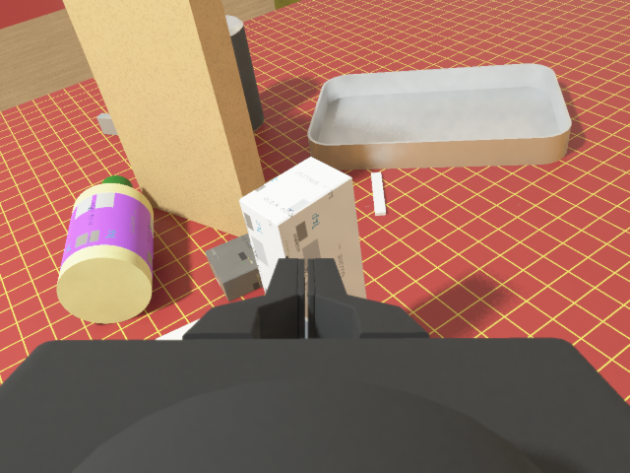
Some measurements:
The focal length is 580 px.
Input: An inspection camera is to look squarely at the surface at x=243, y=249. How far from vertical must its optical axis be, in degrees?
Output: Roughly 0°
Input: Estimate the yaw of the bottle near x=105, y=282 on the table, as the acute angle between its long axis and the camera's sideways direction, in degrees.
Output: Roughly 78°
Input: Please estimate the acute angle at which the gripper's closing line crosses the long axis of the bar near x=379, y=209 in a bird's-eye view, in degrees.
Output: Roughly 88°
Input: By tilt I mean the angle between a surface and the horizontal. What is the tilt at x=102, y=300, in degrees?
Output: Roughly 90°
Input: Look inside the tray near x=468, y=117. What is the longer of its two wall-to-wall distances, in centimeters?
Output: Roughly 25.0 centimeters
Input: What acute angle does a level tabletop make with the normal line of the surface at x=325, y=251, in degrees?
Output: Roughly 0°
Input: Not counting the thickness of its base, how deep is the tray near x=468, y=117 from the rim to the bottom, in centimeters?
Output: Roughly 2.7 centimeters
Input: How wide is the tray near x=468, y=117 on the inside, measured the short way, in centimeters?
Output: Roughly 15.2 centimeters
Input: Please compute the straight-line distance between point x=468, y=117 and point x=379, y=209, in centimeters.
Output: Roughly 18.0 centimeters
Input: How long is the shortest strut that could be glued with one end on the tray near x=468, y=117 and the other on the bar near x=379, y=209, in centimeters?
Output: Roughly 1.0 centimeters
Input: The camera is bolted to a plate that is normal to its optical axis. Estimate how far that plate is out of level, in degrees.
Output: Roughly 50°
